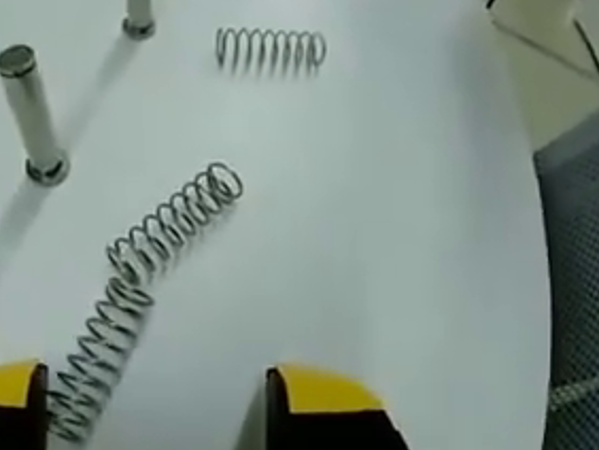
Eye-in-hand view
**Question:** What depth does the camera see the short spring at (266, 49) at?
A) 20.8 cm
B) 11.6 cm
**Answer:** A) 20.8 cm

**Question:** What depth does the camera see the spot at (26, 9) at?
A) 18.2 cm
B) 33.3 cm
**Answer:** A) 18.2 cm

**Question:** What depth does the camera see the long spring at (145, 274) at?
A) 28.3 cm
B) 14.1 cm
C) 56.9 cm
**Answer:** B) 14.1 cm

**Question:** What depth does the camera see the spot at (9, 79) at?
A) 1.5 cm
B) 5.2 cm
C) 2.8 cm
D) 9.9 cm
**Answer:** D) 9.9 cm

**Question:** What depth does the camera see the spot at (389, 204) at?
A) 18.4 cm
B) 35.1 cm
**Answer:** A) 18.4 cm

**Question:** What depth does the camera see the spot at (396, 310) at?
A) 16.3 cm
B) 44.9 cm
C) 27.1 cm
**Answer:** A) 16.3 cm

